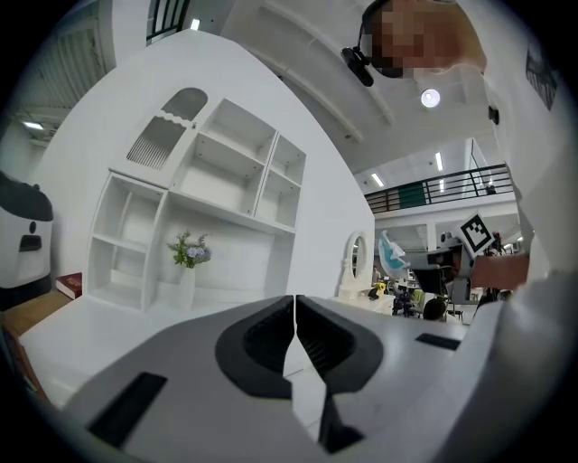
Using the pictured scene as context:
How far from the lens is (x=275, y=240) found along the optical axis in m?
1.005

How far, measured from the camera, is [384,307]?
1.229 meters

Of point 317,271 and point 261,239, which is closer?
point 261,239

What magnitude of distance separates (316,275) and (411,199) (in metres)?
4.290

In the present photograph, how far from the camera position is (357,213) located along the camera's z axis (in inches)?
73.98

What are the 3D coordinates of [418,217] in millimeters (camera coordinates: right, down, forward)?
(3643, -364, 3083)

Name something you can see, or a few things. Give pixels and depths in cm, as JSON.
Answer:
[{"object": "tissue", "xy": [390, 254], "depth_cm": 21.0}]

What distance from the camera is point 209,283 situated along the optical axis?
0.731 m

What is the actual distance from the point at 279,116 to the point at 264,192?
886 millimetres

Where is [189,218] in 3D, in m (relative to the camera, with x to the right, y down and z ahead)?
(-0.609, -0.069, 0.692)

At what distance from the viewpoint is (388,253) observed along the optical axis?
0.696 feet

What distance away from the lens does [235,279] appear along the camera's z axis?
0.829 metres

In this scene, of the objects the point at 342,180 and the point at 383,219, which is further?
the point at 383,219

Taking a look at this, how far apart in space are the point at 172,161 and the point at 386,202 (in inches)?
203.78

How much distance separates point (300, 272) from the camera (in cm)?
111.4

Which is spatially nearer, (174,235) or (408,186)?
(174,235)

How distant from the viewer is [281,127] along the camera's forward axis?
113.8cm

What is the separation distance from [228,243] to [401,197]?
4978mm
